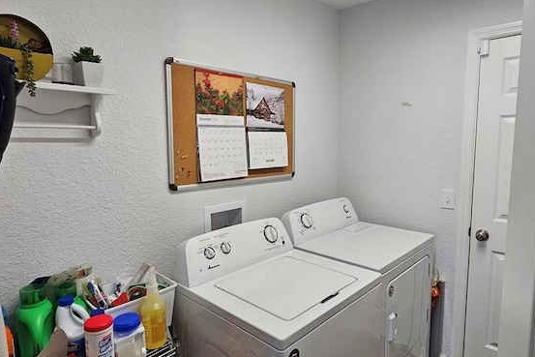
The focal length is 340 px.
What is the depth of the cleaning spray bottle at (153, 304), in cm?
127.6
